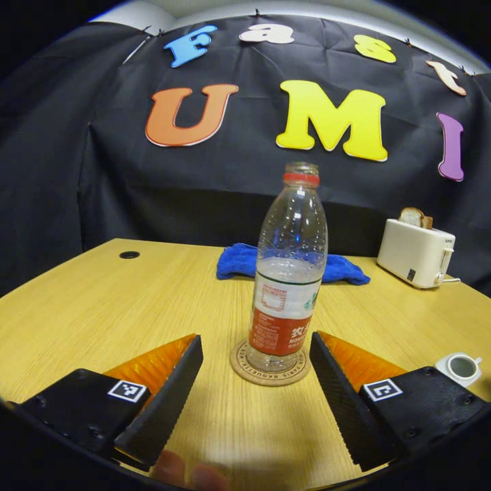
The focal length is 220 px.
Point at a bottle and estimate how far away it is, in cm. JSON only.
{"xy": [293, 237], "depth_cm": 15.1}
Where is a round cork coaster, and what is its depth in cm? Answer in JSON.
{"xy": [272, 379], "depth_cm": 17.8}
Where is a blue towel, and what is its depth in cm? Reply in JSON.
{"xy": [236, 263], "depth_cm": 46.0}
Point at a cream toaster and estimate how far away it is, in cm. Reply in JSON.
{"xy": [414, 254], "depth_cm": 41.3}
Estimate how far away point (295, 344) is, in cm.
17.8
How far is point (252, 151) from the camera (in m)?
0.526
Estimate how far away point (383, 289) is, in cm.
41.1
